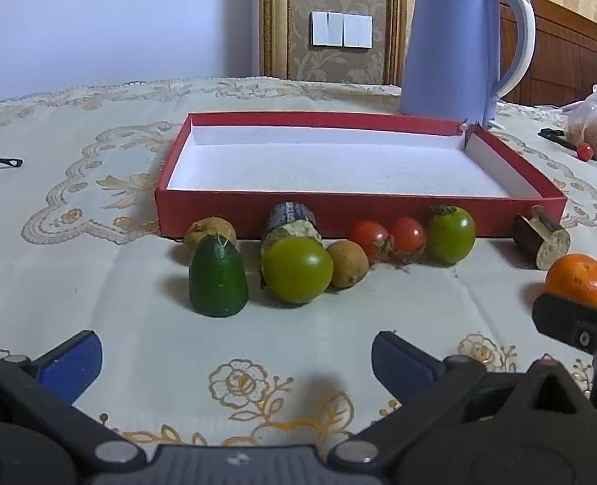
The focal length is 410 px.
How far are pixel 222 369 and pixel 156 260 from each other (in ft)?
0.305

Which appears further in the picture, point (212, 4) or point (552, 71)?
point (552, 71)

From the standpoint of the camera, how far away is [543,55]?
113.4cm

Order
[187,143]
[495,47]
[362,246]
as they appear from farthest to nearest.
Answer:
1. [495,47]
2. [187,143]
3. [362,246]

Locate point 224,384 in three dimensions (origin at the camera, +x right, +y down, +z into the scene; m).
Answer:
(-0.030, 0.061, 0.166)

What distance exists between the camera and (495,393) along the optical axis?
3.33 inches

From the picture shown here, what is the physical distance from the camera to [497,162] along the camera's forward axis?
15.14 inches

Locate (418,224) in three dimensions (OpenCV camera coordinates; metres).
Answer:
(0.075, -0.011, 0.250)

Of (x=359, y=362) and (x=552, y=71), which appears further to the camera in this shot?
(x=552, y=71)

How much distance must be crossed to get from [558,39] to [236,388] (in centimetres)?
159.0

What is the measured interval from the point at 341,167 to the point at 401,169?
61mm

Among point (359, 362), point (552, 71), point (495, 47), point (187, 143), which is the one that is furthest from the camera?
point (552, 71)

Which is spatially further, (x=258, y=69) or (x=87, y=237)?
(x=258, y=69)

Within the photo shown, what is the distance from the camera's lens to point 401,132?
0.428m

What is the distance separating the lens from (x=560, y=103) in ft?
4.028

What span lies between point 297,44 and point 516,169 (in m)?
0.761

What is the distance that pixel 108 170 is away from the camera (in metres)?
0.344

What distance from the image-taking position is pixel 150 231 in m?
0.262

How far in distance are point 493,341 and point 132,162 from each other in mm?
338

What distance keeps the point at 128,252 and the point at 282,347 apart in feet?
0.393

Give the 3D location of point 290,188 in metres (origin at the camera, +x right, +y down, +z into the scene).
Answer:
(-0.006, -0.043, 0.327)

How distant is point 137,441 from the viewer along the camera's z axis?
136 millimetres

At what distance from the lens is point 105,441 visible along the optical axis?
0.194 feet
